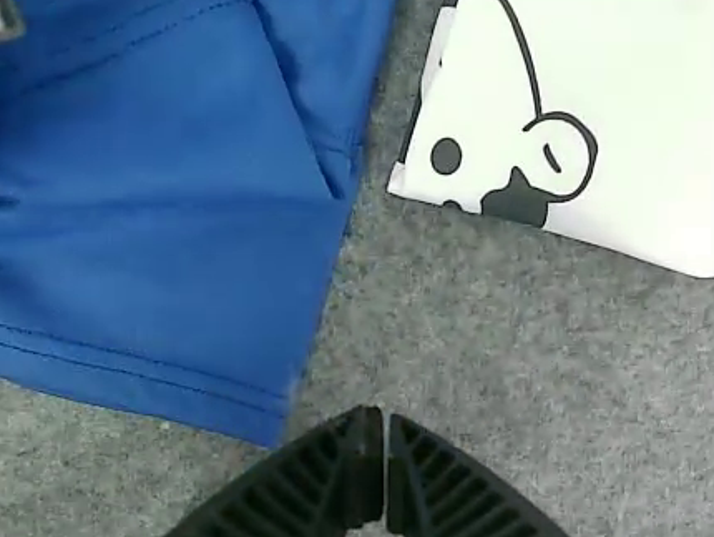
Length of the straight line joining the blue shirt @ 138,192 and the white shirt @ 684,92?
172 mm
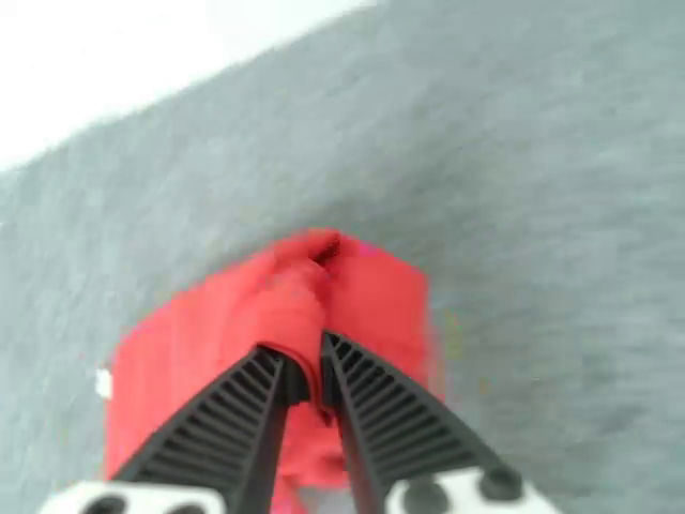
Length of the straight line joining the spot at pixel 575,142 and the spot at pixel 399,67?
129 mm
